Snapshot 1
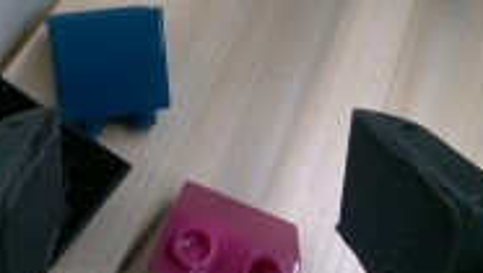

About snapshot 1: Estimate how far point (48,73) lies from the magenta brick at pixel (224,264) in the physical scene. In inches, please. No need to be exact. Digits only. 3
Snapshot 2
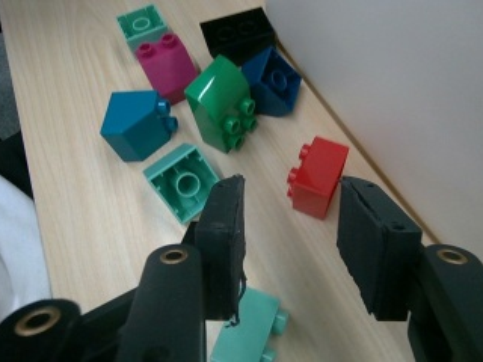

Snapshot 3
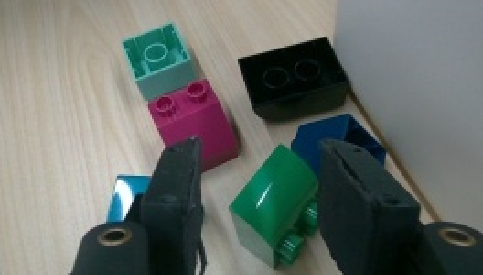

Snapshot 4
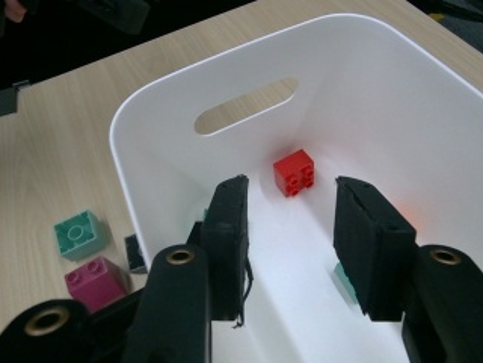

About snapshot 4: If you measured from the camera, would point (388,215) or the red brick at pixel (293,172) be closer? point (388,215)
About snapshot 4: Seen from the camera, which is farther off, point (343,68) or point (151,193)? point (343,68)
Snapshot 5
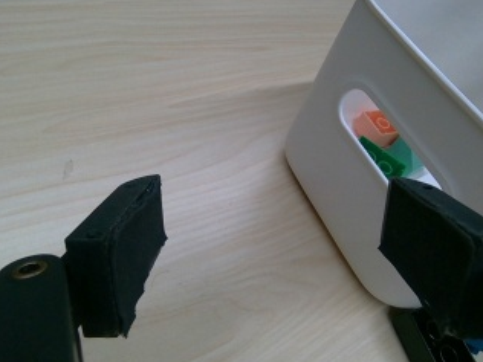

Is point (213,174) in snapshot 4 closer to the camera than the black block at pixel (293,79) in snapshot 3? no
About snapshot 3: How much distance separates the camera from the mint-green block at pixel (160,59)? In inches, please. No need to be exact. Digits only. 8
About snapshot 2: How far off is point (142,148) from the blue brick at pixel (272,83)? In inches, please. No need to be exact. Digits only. 4
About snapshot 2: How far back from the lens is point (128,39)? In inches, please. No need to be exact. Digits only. 9
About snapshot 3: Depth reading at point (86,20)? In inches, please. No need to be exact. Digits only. 10
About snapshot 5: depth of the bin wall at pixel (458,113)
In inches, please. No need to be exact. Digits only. 6
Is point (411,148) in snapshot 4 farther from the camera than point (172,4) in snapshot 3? no
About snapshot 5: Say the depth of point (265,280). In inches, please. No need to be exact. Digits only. 9
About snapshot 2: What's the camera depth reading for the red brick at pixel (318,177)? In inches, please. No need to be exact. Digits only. 6
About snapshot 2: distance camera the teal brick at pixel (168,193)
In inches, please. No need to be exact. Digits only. 7
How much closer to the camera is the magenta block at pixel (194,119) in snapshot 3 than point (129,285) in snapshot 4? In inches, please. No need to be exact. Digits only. 4
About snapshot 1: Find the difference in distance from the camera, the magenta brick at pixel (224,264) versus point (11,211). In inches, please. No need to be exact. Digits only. 2
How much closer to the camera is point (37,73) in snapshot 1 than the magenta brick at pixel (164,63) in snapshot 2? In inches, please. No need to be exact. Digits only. 2
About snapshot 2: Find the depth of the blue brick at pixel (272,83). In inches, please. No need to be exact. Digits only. 8
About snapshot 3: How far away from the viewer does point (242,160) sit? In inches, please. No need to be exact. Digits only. 8
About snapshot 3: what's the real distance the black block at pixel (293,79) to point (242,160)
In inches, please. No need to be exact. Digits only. 2
